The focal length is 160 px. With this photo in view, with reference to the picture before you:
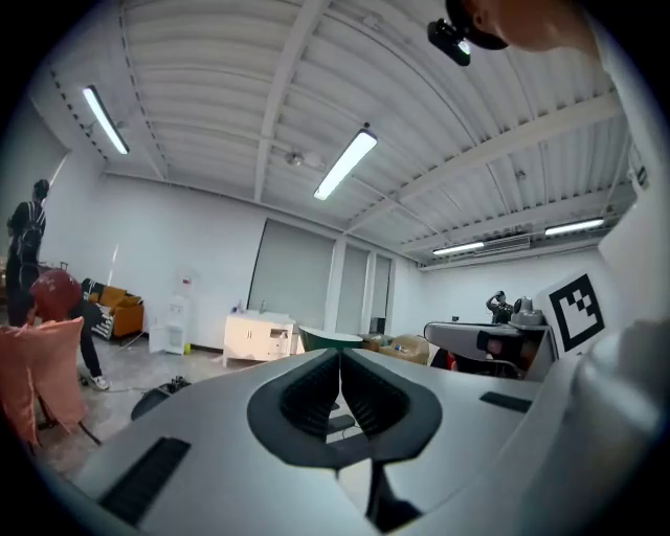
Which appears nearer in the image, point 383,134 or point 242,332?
point 383,134

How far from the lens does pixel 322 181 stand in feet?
5.860

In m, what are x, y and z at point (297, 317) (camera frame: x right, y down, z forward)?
(-0.795, 0.926, 2.981)

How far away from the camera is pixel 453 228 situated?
2.804 m

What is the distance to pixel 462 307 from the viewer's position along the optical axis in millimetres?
3585

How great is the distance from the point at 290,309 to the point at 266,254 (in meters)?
1.133

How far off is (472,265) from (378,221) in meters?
2.937

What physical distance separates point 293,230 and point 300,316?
5.707 feet

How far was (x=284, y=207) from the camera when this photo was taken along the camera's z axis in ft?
8.961

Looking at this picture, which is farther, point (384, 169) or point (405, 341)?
point (405, 341)

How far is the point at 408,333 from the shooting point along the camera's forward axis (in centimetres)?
432.5

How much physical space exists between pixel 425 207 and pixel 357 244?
177.9 cm

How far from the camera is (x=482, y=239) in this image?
2810 millimetres

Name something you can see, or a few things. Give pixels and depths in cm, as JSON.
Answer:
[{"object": "white cabinet", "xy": [257, 338], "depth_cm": 205.5}, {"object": "dark green bathtub", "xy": [333, 338], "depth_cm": 243.7}]

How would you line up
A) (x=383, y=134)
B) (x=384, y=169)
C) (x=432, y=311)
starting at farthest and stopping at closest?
(x=432, y=311) → (x=384, y=169) → (x=383, y=134)

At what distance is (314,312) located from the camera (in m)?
3.171

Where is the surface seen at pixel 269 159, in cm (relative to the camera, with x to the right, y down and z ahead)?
(-93.5, -150.8, 179.7)

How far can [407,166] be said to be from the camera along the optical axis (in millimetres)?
1682
